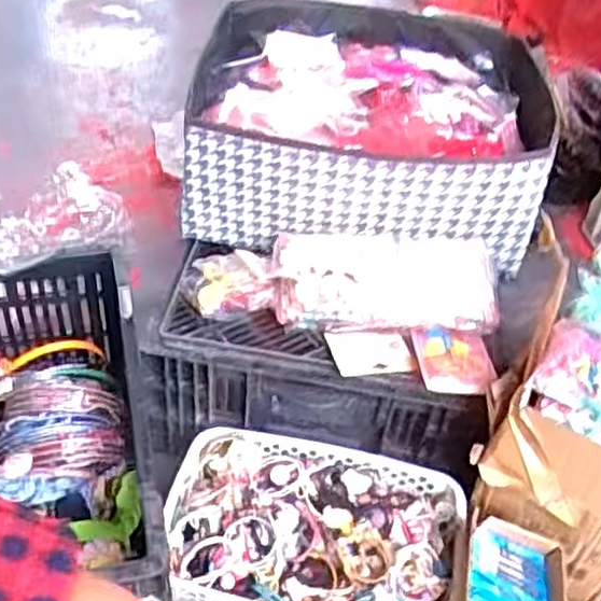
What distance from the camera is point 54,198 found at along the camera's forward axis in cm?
116.4

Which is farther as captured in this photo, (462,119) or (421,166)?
(462,119)

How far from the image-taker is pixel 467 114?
879 mm

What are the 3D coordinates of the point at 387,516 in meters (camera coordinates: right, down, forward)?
(0.088, 0.220, 0.772)

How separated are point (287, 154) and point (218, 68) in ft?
0.727

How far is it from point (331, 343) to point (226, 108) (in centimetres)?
29.1

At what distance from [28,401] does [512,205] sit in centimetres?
55.7

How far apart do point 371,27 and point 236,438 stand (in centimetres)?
57.9

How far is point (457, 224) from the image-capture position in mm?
845

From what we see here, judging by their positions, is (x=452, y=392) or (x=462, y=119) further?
(x=462, y=119)

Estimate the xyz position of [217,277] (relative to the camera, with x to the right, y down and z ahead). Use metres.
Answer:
(-0.092, -0.025, 0.838)

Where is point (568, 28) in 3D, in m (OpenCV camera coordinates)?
(0.591, -0.601, 1.714)

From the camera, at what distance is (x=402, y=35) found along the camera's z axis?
1066 millimetres

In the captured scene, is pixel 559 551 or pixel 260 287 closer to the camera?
pixel 559 551

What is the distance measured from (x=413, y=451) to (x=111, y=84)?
1.100 meters

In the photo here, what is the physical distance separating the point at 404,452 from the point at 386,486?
6.5 cm

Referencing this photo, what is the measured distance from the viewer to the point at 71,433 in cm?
76.4

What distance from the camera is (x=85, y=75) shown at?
168.7 cm

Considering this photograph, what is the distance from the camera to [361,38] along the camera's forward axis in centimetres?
103.6

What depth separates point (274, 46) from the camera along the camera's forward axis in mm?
942

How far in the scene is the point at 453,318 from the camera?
81.5 cm
